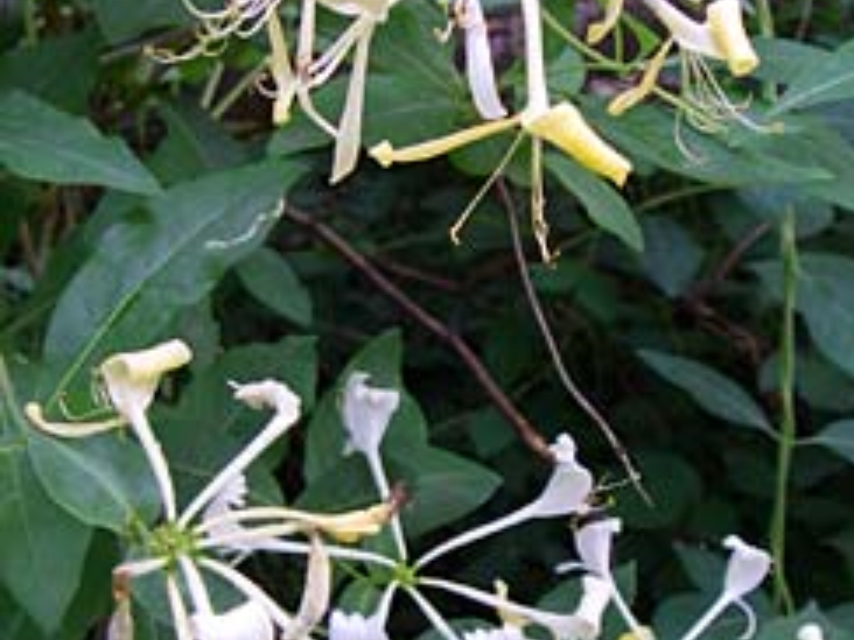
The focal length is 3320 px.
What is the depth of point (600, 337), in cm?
80.6
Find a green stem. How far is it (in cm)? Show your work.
Pixel: (785, 414)
Edge pixels: (782, 606), (792, 208)
Apparent size = √((792 - 782)² + (606 - 208)²) = 398 px
True size ≈ 8.1 cm
Depth = focal length · true size / apparent size = 3320 · 8.1 / 398 = 67.6 cm
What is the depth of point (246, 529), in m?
0.484
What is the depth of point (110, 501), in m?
0.480
